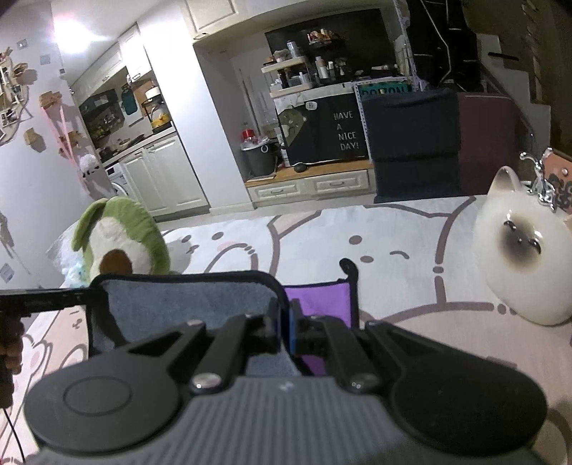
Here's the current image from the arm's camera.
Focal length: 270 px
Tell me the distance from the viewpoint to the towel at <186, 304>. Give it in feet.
About 0.6 ft from the camera.
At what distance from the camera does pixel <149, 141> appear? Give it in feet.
Depth: 7.0 ft.
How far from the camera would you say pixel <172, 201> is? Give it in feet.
I'd say 8.3 ft.
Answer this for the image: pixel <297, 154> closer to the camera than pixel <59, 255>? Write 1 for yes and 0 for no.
0
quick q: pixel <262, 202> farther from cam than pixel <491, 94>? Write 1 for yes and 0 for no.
1
